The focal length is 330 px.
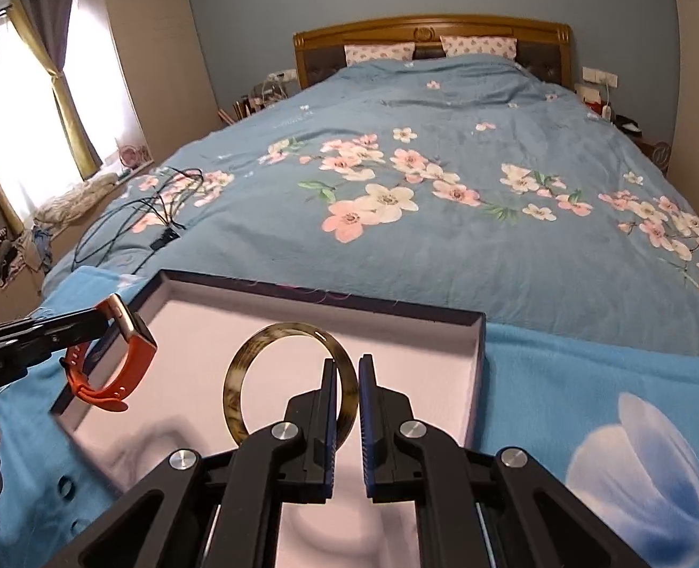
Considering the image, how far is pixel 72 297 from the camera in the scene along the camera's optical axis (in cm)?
34.9

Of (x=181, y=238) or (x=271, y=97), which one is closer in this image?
(x=181, y=238)

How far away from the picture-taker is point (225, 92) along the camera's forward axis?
2.340m

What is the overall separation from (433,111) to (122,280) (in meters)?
0.996

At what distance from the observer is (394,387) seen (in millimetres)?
198

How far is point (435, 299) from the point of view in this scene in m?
0.353

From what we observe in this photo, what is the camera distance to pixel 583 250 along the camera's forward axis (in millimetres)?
378

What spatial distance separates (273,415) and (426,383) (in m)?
0.100

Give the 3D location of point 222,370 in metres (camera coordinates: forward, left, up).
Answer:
(0.227, 0.095, -0.065)

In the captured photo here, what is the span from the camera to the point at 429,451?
6.6cm

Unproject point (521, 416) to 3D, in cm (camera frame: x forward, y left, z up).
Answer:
(16.4, -10.2, -7.8)

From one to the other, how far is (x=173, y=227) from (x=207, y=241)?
0.892 ft

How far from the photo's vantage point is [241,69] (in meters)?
2.146

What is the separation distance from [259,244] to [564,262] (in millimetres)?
422

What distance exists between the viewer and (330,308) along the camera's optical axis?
23.5 cm

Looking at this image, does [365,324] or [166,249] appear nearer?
[365,324]

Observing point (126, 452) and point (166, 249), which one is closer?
point (126, 452)
